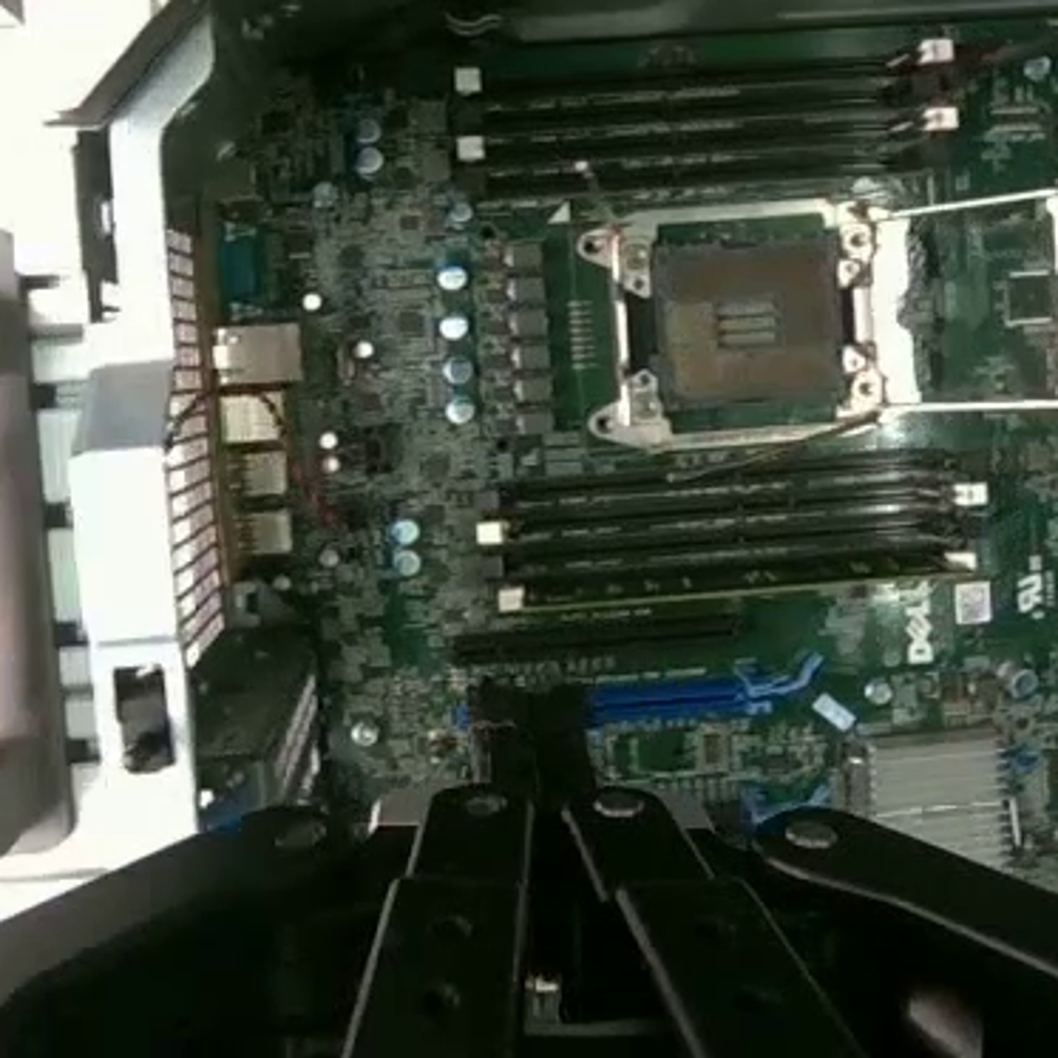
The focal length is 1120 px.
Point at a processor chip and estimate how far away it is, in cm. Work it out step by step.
Pixel: (747, 316)
Opposite edges: (660, 326), (842, 319)
Span in pixels = sqrt((842 - 660)^2 + (326 - 319)^2) = 182 px
Actual span: about 5.7 cm
Depth = focal length * actual span / span in pixels = 1120 * 5.7 / 182 = 35.1 cm
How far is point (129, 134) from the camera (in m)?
0.214
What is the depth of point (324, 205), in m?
0.346
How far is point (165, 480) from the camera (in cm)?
20.1
